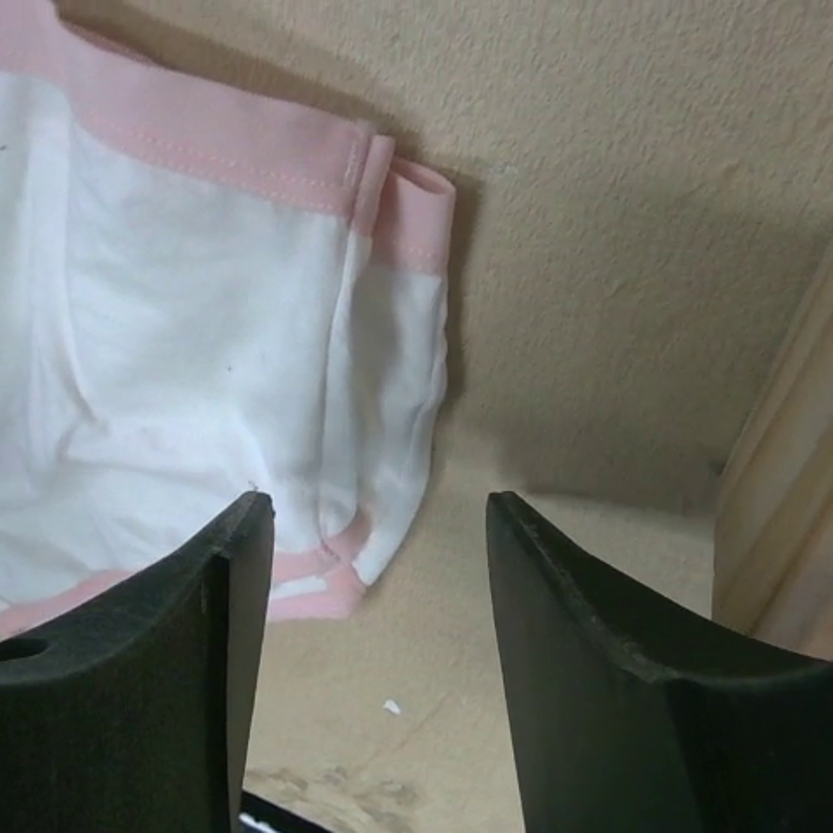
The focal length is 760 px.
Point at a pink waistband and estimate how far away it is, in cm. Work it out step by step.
Position in the image: (242, 139)
Edges: (134, 157), (170, 69)
Span in pixels = √((170 - 134)² + (157 - 69)²) = 95 px
Actual span ≈ 1.5 cm
Depth = focal length · actual span / span in pixels = 760 · 1.5 / 95 = 12.0 cm
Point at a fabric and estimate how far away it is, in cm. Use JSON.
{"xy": [120, 250], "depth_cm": 13.8}
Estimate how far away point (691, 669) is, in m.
0.07
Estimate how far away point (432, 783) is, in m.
0.24
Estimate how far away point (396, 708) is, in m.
0.22
